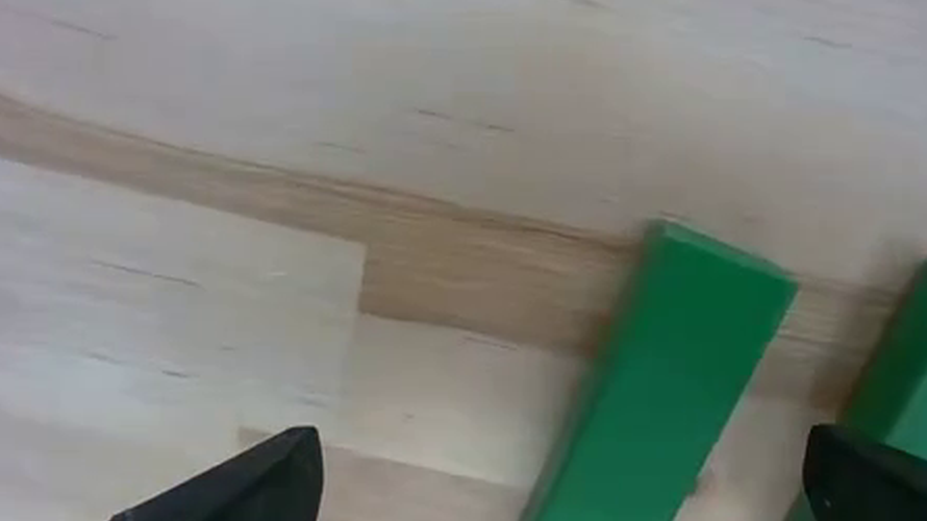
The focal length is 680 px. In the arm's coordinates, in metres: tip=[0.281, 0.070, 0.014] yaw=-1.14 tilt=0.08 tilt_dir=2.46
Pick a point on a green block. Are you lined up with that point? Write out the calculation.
Green block: pixel (648, 415)
Spot straight below the gripper: (579, 414)
Offset right in the picture: about 0.013 m
Offset up in the picture: about 0.001 m
Picture right, in the arm's axes = (cos(yaw), sin(yaw)) = (cos(-1.14), sin(-1.14)) = (0.418, -0.909)
Picture up, in the arm's axes = (-sin(yaw), cos(yaw)) = (0.909, 0.418)
Move = offset right * picture right + offset up * picture up = 0.013 * (0.418, -0.909) + 0.001 * (0.909, 0.418) = (0.006, -0.011) m
Goal = tip + move = (0.281, 0.070) + (0.006, -0.011) = (0.287, 0.059) m
Distance to move = sqrt(0.006^2 + (-0.011)^2) = 0.013 m
Lined up (within 0.02 m)? 0.013 < 0.02, so yes
